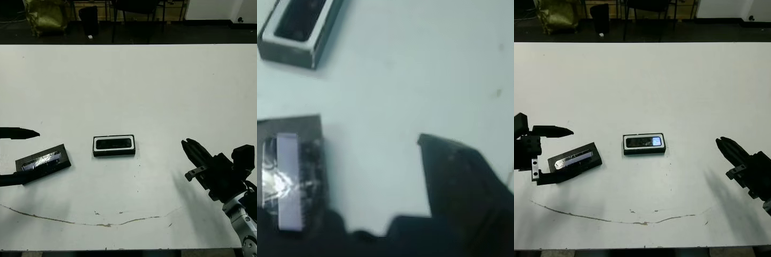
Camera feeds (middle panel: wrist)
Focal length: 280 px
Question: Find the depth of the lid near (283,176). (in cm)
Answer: About 14.6 cm

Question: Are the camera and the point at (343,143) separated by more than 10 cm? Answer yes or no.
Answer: Yes

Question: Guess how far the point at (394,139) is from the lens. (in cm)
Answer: About 20.2 cm

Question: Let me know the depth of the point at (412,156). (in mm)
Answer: About 198 mm

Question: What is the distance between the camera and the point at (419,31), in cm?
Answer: About 26.0 cm

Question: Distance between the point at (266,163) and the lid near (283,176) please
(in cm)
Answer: About 1.3 cm

